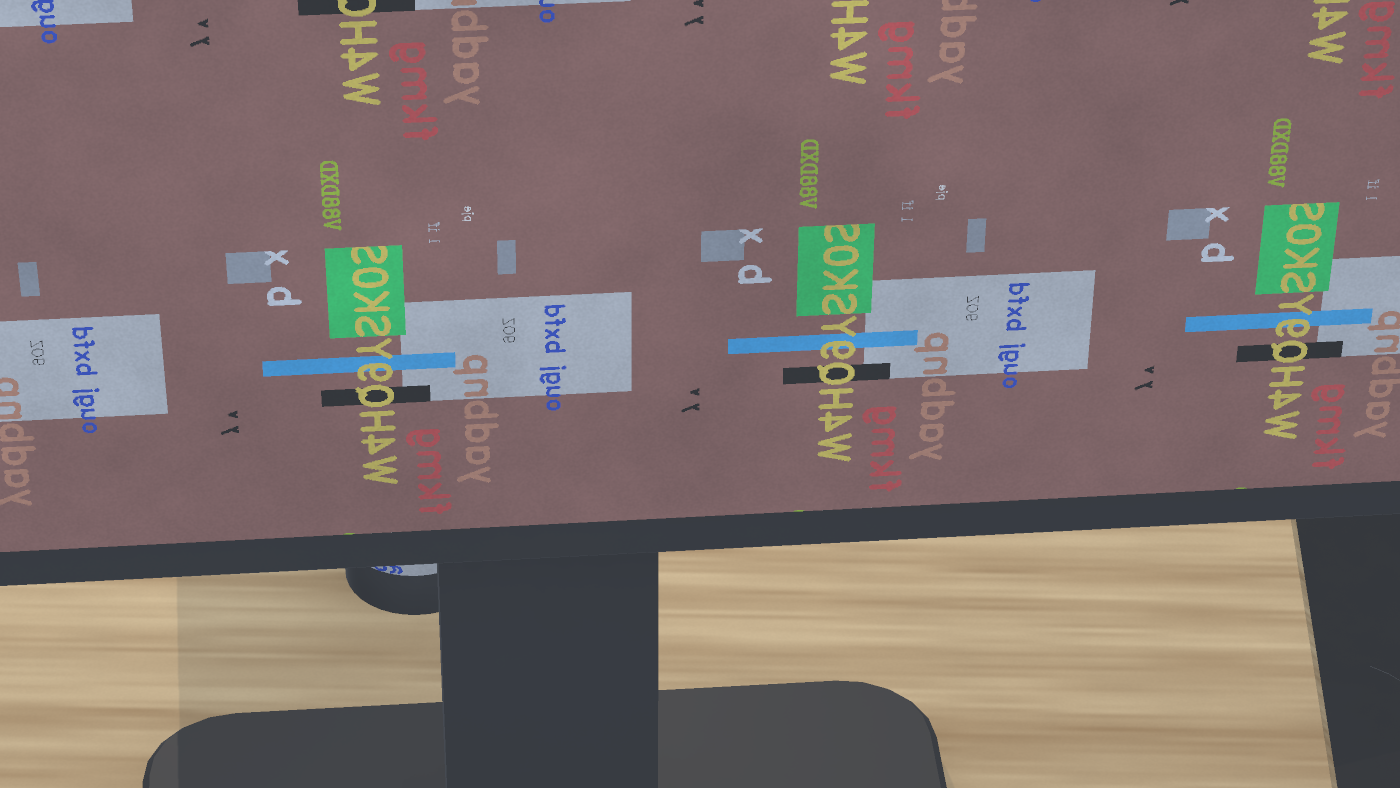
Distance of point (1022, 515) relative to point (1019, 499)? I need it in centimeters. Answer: 0.6cm
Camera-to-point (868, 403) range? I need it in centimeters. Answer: 101.2cm
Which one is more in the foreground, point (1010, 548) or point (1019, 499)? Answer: point (1019, 499)
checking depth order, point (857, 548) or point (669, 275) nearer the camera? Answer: point (669, 275)
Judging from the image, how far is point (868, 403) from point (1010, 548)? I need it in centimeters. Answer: 24.4cm
